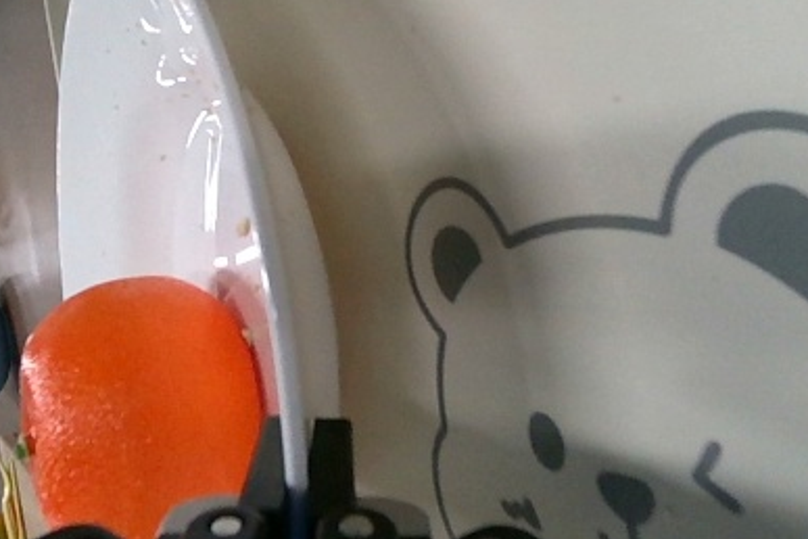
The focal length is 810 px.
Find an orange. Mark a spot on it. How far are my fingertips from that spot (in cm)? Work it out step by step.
Where the fingertips would meet: at (313, 469), depth ≈ 16.4 cm
Orange: at (140, 381), depth ≈ 20.2 cm
Ahead = object depth - fingertip depth = 20.2 - 16.4 = 3.8 cm
Right of the fingertips ≈ -4.6 cm
Down from the fingertips ≈ -0.8 cm
Total distance = √(ahead² + right² + down²) = √(3.8² + (-4.6)² + (-0.8)²) = 6.0 cm
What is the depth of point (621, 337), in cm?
13.2
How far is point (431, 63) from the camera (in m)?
0.165
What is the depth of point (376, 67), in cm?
18.2
